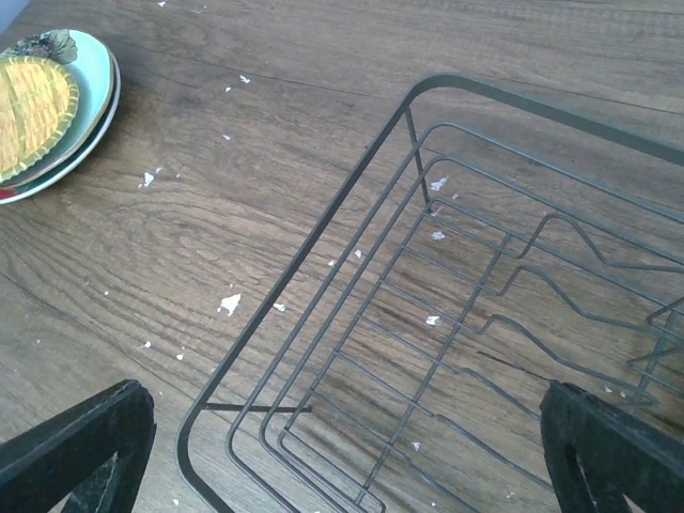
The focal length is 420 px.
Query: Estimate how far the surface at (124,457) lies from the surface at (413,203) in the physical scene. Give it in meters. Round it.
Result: The Euclidean distance from the surface at (413,203) to the surface at (124,457) measures 0.29 m.
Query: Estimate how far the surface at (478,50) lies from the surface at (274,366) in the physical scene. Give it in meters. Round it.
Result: The Euclidean distance from the surface at (274,366) to the surface at (478,50) measures 0.33 m.
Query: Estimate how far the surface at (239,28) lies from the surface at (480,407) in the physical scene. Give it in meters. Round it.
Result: The Euclidean distance from the surface at (480,407) to the surface at (239,28) measures 0.44 m.
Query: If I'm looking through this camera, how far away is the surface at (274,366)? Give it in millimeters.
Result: The camera is separated from the surface at (274,366) by 233 mm.
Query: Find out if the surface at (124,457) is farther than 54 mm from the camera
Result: yes
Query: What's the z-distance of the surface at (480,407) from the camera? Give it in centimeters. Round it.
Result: The surface at (480,407) lies at roughly 28 cm from the camera.
